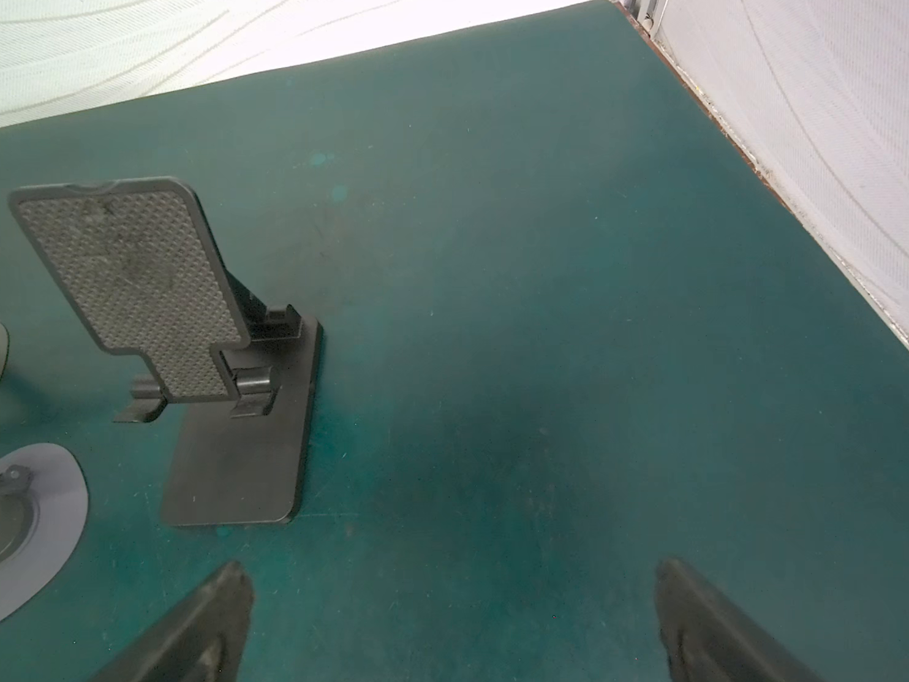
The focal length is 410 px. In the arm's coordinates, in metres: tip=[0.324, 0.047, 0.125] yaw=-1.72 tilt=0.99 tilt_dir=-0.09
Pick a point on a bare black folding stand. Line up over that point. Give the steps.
Bare black folding stand: pixel (124, 243)
Where the gripper would land: (465, 592)
Error right in the picture: about -0.122 m
Error up in the picture: about 0.107 m
Picture right, in the arm's axes = (cos(yaw), sin(yaw)) = (cos(-1.72), sin(-1.72)) = (-0.149, -0.989)
Picture up, in the arm's axes = (-sin(yaw), cos(yaw)) = (0.989, -0.149)
Move = error right * picture right + error up * picture up = -0.122 * (-0.149, -0.989) + 0.107 * (0.989, -0.149) = (0.124, 0.105) m
New position = tip + move = (0.324, 0.047) + (0.124, 0.105) = (0.448, 0.152) m
Length of the move = sqrt(0.124^2 + 0.105^2) = 0.162 m
Lined up before the move (within 0.02 m)? 0.162 >= 0.02, so no
